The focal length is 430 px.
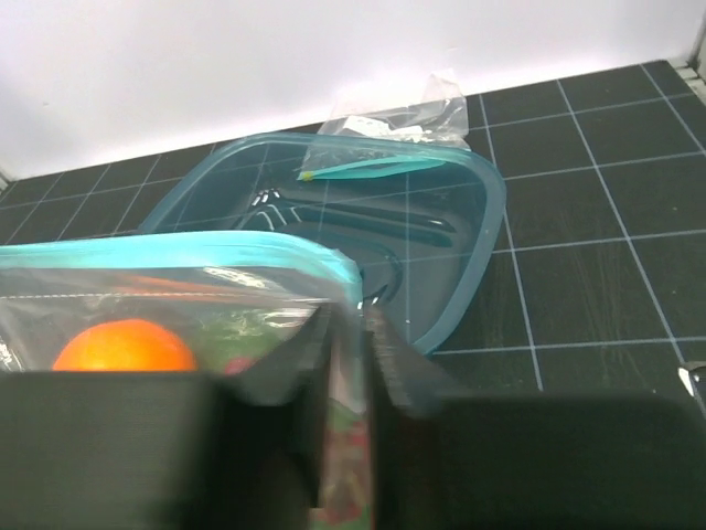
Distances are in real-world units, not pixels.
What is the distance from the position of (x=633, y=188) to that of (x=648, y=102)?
0.526 ft

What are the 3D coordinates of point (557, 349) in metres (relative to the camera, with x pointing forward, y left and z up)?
(0.352, -0.167, -0.070)

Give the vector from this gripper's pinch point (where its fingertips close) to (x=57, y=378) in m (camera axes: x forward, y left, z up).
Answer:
(-0.114, 0.022, 0.009)

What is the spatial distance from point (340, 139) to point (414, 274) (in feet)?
0.792

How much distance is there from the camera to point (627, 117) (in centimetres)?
51.1

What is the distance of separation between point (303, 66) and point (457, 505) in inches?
26.68

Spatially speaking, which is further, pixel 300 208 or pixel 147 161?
pixel 147 161

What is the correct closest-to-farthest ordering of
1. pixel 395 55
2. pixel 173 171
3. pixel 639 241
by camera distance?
pixel 639 241, pixel 395 55, pixel 173 171

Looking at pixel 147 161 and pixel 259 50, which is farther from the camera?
pixel 147 161

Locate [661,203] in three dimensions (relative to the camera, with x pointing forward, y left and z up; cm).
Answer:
(41.9, -30.1, 5.9)

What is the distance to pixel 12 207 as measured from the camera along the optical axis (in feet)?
2.432

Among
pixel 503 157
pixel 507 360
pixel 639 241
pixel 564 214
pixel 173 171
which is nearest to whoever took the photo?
pixel 507 360

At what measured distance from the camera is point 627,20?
1.820 ft

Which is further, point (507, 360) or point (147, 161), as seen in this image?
point (147, 161)

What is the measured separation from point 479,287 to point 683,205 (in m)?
0.214

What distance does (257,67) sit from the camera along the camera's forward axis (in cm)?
63.8

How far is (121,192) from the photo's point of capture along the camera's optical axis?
68.3 cm

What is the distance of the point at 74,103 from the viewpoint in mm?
704

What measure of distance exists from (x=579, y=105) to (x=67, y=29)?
0.717 metres

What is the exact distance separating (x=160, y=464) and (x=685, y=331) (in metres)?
0.413

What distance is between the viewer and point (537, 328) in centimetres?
36.8

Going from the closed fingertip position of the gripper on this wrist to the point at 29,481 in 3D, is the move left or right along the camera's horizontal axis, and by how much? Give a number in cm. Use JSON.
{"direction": "left", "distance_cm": 2.0}

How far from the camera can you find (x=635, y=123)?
1.646 feet

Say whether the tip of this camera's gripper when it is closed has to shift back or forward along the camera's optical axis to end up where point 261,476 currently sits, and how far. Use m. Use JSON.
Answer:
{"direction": "back", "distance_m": 0.095}

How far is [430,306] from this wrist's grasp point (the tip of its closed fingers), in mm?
270

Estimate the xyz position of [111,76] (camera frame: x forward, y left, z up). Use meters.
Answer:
(0.664, 0.377, 0.291)

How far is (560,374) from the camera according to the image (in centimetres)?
33.9
